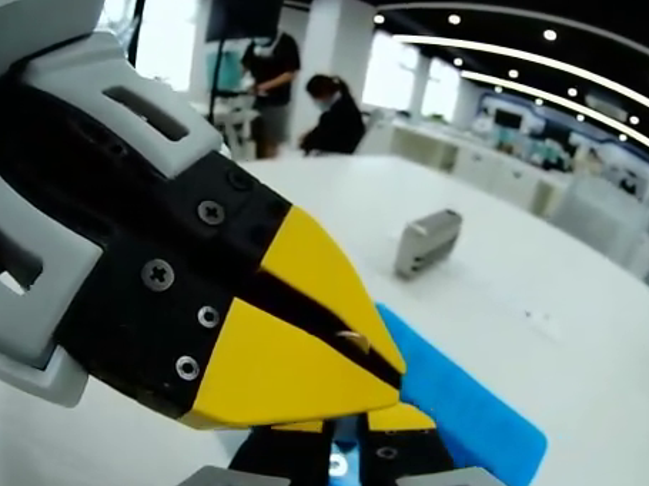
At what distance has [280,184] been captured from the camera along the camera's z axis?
0.61 meters

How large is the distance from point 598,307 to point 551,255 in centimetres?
17.8

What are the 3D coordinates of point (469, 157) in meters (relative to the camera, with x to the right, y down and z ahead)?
(1.321, -0.794, 2.436)

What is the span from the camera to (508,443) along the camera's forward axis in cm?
13.4

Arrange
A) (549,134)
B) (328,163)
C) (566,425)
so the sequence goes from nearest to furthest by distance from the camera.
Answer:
(566,425)
(328,163)
(549,134)

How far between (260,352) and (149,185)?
0.121ft

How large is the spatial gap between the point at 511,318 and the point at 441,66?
19.781 feet

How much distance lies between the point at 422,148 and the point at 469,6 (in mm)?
2128

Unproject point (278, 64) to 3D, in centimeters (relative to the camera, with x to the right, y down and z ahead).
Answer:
(-39.7, -146.8, 214.2)

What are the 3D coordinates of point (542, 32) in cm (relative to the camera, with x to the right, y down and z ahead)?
(280.9, -284.4, 240.5)

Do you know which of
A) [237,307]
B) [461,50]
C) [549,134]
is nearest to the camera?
[237,307]

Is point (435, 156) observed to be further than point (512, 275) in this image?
Yes

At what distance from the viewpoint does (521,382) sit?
0.724ft

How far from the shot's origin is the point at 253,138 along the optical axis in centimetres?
231.6

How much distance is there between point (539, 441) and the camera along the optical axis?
117mm

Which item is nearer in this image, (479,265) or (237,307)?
(237,307)

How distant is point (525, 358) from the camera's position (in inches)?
9.86

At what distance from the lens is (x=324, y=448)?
0.234ft

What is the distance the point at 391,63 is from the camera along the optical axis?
4421 mm

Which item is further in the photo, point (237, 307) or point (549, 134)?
point (549, 134)

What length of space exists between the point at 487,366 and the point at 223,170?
0.29 metres

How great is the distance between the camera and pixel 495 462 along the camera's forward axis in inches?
5.44

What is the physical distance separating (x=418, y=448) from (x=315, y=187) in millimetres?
588
